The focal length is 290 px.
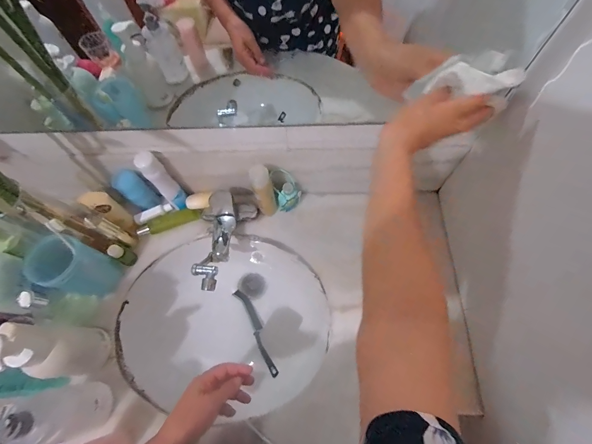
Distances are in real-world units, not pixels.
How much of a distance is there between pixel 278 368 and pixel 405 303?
42.9 centimetres

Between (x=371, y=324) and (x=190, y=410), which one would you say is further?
(x=190, y=410)

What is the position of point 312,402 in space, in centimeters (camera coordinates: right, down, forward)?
(2.8, 30.5, 49.3)

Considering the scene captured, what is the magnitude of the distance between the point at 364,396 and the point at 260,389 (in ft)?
1.319

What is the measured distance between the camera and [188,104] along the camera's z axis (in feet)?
2.753

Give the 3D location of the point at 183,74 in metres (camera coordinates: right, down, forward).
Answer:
(-0.313, -0.411, 0.811)

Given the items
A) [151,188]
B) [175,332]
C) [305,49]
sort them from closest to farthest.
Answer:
[151,188] < [175,332] < [305,49]

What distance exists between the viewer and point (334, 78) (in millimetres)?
885

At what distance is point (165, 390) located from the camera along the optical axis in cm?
62.3

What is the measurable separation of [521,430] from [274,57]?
0.958 meters

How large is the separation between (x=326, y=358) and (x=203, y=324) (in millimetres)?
329

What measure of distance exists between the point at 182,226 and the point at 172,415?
0.356 meters

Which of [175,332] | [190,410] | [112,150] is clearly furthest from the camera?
[175,332]

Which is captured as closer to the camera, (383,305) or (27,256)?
(383,305)

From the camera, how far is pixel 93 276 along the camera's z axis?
1.811 feet

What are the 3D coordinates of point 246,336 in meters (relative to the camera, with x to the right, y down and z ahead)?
(-0.122, 0.279, 0.711)

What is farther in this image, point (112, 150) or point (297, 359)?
point (297, 359)

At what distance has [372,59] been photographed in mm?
457

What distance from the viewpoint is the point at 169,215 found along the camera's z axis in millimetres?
633

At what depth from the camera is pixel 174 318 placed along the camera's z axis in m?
0.684

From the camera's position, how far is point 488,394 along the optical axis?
466mm

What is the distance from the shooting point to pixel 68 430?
42.9cm

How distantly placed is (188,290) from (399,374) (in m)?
0.567
